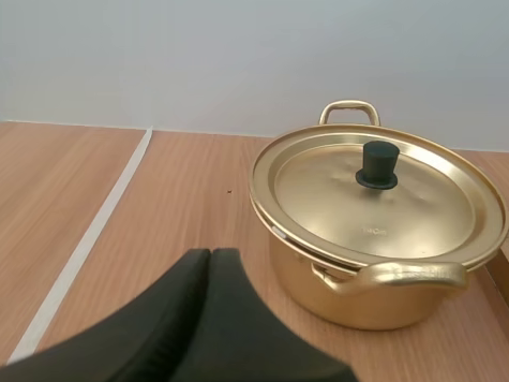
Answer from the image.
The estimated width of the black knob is 2 centimeters.
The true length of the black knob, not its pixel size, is 3 centimeters.
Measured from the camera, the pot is 25 centimeters away.
